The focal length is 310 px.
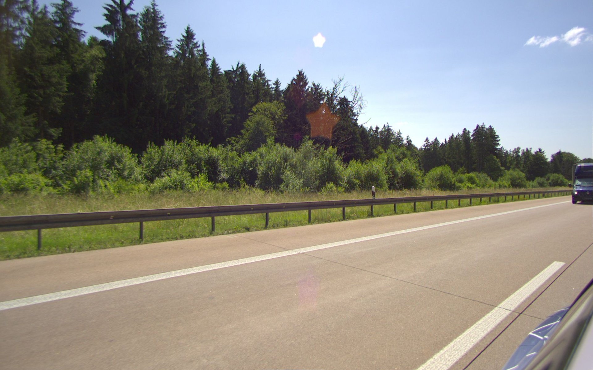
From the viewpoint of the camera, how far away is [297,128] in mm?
59820

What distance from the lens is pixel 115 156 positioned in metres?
29.0

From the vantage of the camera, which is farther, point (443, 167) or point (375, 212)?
point (443, 167)

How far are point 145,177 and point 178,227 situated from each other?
23369mm

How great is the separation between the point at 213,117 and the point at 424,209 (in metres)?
44.1

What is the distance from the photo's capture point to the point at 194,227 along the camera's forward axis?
30.2 ft

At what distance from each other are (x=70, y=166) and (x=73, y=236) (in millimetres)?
17435

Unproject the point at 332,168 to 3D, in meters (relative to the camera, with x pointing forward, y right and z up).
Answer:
(36.25, 4.70, 1.43)

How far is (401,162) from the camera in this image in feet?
194

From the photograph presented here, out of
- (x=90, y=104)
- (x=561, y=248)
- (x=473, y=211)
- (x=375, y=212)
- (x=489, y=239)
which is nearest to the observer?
(x=561, y=248)

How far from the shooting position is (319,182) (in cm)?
4107

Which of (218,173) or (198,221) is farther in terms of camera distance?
(218,173)

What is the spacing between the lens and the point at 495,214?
14.5 meters

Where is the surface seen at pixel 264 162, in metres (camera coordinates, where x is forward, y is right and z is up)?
(35.99, -3.27, 2.18)

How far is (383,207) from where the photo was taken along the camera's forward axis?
15.3 meters

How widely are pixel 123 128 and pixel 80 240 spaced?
115 ft

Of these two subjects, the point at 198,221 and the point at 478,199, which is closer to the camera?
the point at 198,221

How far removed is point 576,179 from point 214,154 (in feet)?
117

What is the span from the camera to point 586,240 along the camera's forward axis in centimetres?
789

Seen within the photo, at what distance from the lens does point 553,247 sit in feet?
23.3

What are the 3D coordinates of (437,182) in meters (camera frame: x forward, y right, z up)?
(58.00, 27.37, -0.26)

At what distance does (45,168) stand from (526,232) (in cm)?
3446

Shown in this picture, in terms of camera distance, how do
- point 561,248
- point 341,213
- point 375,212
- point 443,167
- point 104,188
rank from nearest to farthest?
point 561,248 < point 341,213 < point 375,212 < point 104,188 < point 443,167
